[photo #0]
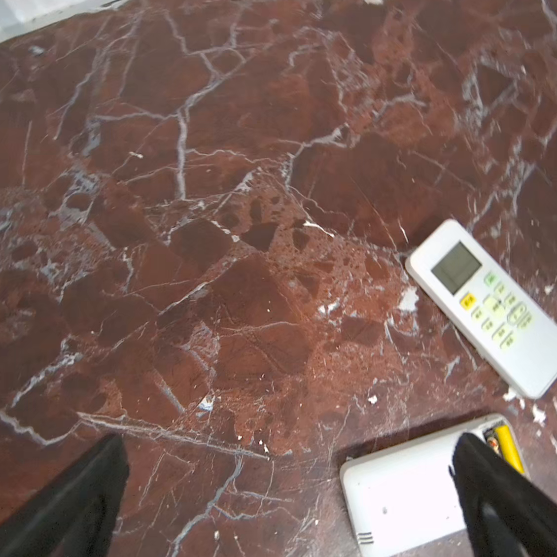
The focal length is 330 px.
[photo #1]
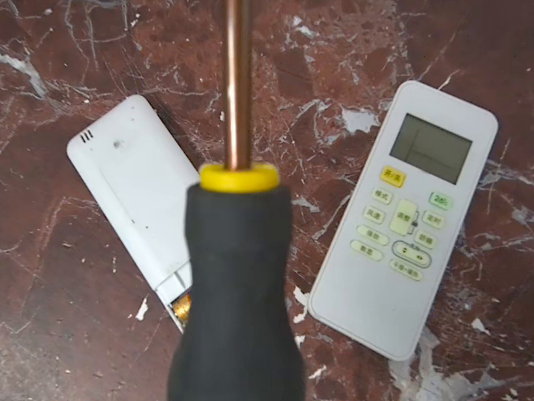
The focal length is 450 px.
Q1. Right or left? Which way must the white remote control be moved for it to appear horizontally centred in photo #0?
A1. left

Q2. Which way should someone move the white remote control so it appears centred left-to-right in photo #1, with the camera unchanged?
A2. left

